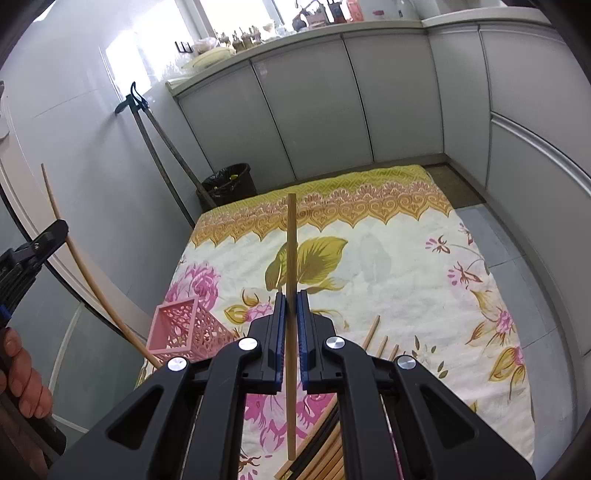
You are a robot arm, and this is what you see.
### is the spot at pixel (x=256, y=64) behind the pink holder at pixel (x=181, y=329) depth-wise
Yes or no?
yes

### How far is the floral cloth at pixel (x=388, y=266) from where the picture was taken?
32.0 cm

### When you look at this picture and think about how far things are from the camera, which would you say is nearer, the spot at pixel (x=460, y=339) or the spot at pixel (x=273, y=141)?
the spot at pixel (x=460, y=339)

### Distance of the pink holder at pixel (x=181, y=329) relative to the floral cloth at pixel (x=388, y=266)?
32.1 cm

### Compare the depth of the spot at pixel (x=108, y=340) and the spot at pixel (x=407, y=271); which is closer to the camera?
the spot at pixel (x=407, y=271)

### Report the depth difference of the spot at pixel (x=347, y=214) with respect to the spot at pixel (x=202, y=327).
18.8 cm

